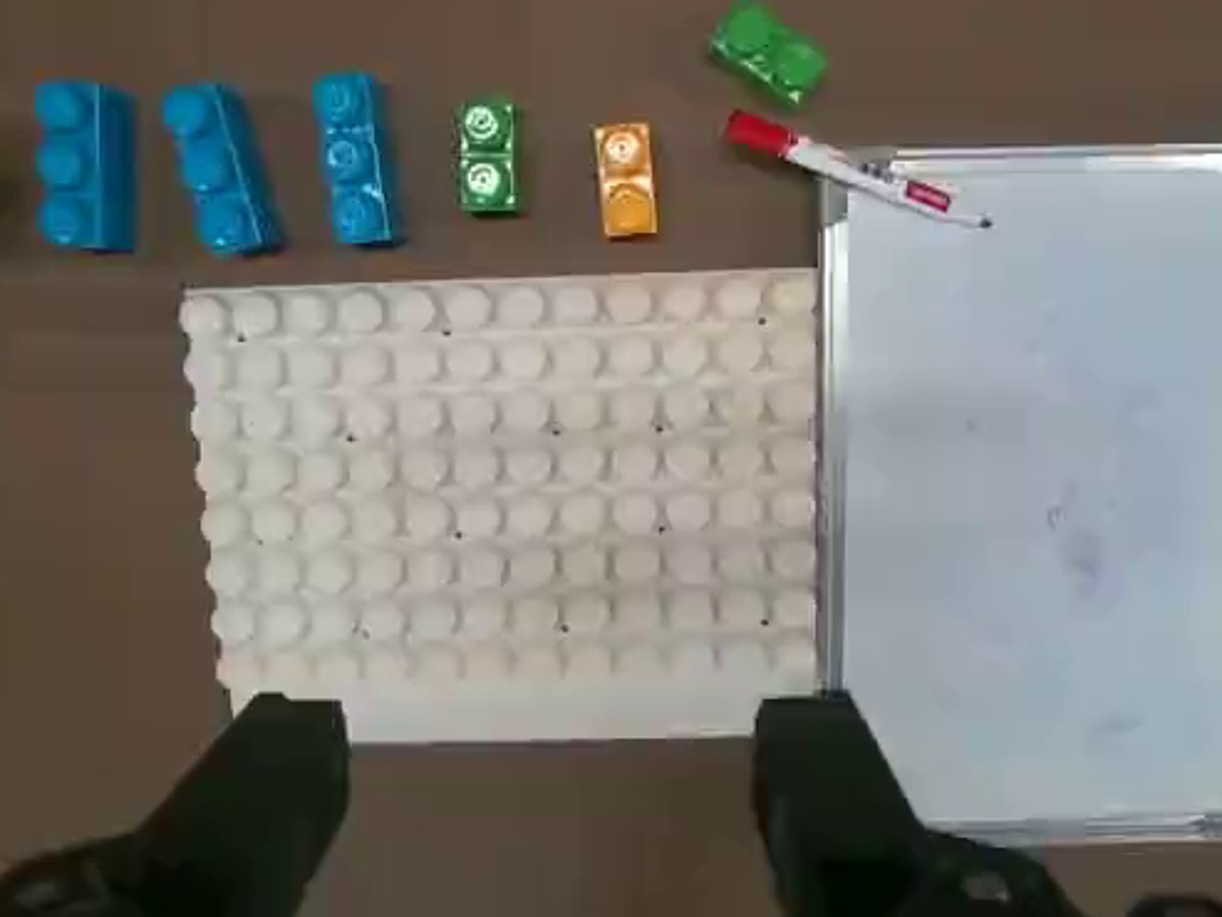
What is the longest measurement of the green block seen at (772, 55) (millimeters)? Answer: ~62 mm.
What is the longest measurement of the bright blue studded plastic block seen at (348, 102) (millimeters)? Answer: ~93 mm.
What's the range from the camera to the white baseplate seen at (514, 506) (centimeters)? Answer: ~58.2 cm.
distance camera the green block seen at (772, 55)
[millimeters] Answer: ~523 mm.
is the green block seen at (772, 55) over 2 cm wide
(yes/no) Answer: Yes.
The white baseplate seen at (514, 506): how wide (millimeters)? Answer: ~370 mm.
